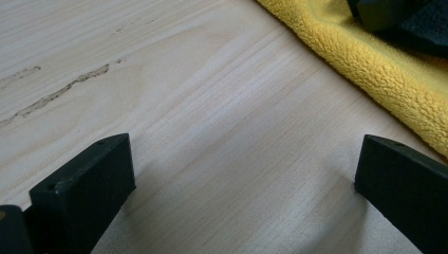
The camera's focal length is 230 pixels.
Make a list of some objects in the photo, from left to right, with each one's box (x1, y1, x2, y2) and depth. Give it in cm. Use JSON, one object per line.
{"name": "black object", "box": [0, 133, 135, 254], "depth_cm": 6.3}
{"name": "yellow towel", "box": [258, 0, 448, 158], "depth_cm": 10.3}
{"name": "black object", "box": [355, 135, 448, 254], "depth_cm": 7.3}

